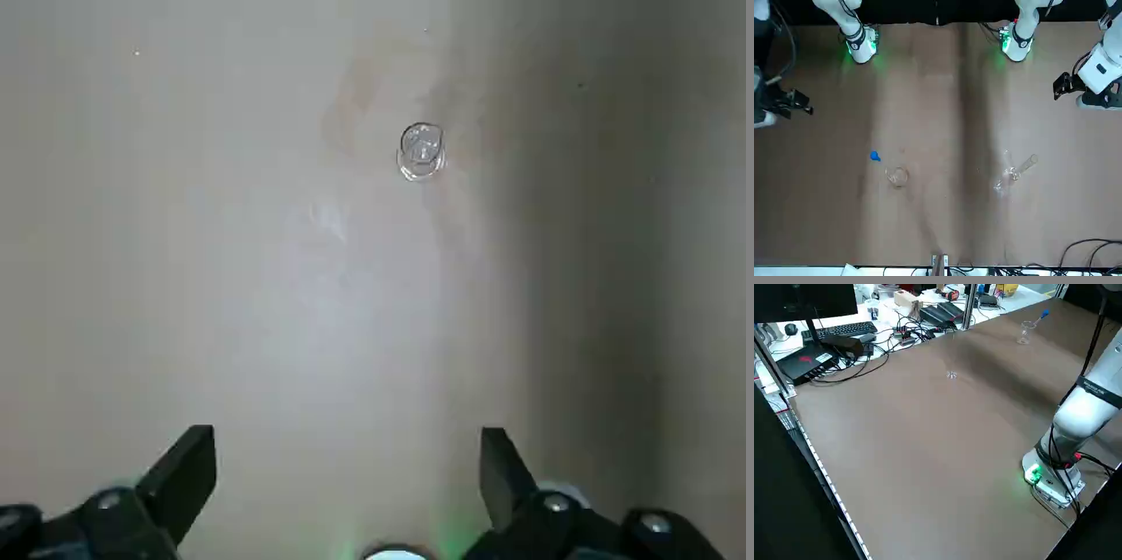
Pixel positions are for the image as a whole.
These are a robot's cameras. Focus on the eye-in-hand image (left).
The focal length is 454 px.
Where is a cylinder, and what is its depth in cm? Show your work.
Pixel: (419, 152)
Endpoints: (421, 122), (421, 180)
Apparent size = 180 − 122 = 58 px
Physical size ≈ 6.9 cm
Depth = focal length × physical size ÷ apparent size = 454 × 6.9 ÷ 58 = 54.0 cm
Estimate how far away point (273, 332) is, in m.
0.637
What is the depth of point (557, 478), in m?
0.654
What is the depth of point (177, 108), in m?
0.576
